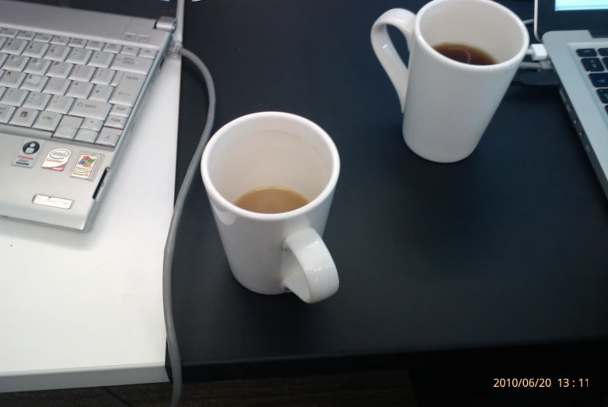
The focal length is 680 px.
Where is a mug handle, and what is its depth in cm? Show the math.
Pixel: (389, 50)
Opposite edges: (391, 10), (402, 111)
Apparent span = √((402 - 391)² + (111 - 10)²) = 102 px
Actual span ≈ 7.6 cm
Depth = focal length × actual span / apparent span = 680 × 7.6 / 102 = 50.7 cm
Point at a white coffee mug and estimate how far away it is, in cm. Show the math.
Pixel: (275, 233)
Opposite edges: (256, 114), (303, 300)
Apparent span = √((303 - 256)² + (300 - 114)²) = 192 px
Actual span ≈ 12.0 cm
Depth = focal length × actual span / apparent span = 680 × 12.0 / 192 = 42.5 cm
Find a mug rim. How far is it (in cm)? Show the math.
Pixel: (269, 215)
Opposite edges: (200, 169), (339, 164)
Apparent span = √((339 - 200)² + (169 - 164)²) = 139 px
Actual span ≈ 8.2 cm
Depth = focal length × actual span / apparent span = 680 × 8.2 / 139 = 40.1 cm
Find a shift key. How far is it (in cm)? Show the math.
Pixel: (90, 109)
Opposite edges: (70, 109), (109, 110)
Apparent span = √((109 - 70)² + (110 - 109)²) = 39 px
Actual span ≈ 2.9 cm
Depth = focal length × actual span / apparent span = 680 × 2.9 / 39 = 50.6 cm
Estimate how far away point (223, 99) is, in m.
0.547
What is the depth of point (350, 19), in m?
0.621
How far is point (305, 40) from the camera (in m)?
0.600
